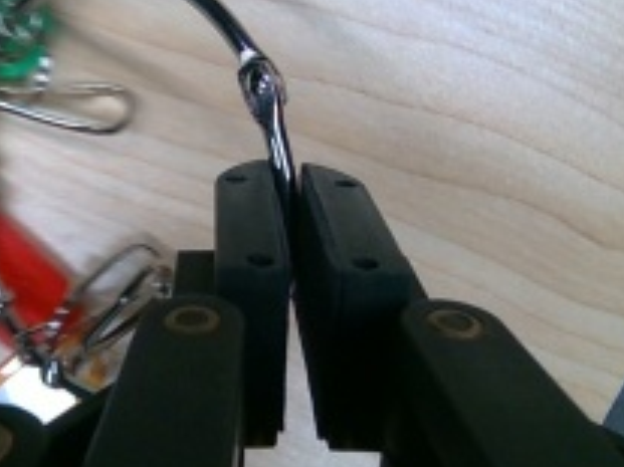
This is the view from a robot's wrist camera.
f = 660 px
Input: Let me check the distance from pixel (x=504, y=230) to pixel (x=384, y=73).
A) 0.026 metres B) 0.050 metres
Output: B
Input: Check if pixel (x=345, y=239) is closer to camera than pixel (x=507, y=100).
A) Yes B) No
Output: A
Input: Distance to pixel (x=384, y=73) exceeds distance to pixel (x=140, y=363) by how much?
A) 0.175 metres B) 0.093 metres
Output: B
